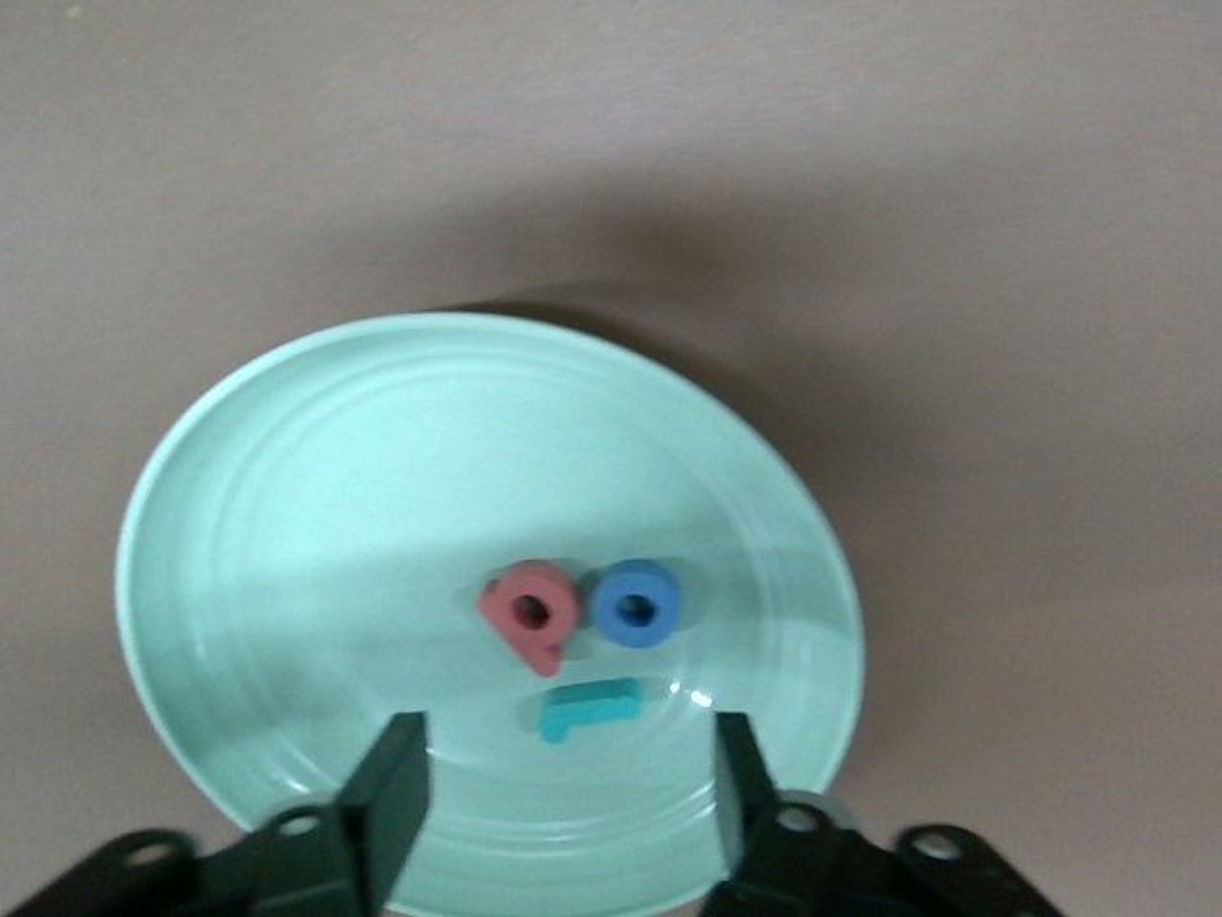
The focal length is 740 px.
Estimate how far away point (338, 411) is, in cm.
18.4
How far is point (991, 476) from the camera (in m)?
0.196
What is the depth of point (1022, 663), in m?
0.218
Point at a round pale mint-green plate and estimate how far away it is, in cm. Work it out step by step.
Position in the image: (325, 514)
Endpoints: (119, 615), (858, 615)
Size in pixels = 858 − 119 = 739 px
Physical size ≈ 19.1 cm
Distance = focal length × physical size ÷ size in pixels = 740 × 19.1 ÷ 739 = 19.1 cm
